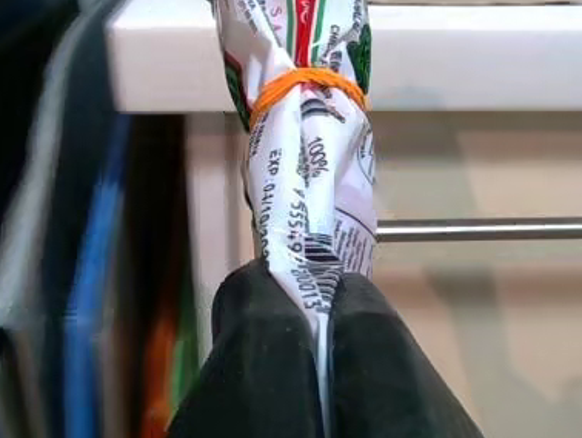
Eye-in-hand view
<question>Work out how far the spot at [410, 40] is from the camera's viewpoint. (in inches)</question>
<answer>I'd estimate 10.7 in.</answer>
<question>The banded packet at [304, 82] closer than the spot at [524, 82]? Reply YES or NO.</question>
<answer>YES</answer>
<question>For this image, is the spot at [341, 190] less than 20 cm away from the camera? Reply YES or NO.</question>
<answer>YES</answer>
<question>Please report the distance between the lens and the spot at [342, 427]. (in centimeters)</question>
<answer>The depth is 6.5 cm.</answer>
